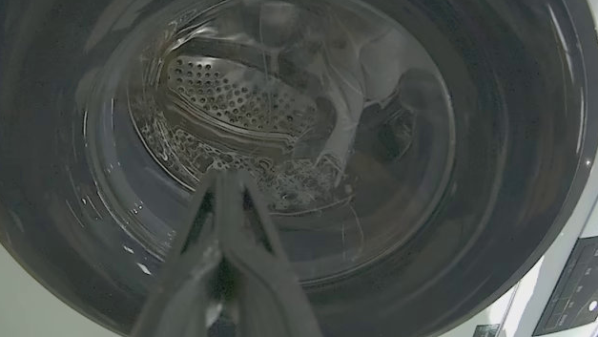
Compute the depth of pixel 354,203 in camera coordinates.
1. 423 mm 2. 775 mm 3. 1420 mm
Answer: 1
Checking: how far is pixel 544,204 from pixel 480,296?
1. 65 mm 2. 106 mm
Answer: 2
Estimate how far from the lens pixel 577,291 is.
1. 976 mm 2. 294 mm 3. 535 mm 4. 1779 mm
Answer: 3
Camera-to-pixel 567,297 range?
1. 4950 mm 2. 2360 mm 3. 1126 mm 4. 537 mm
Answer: 4
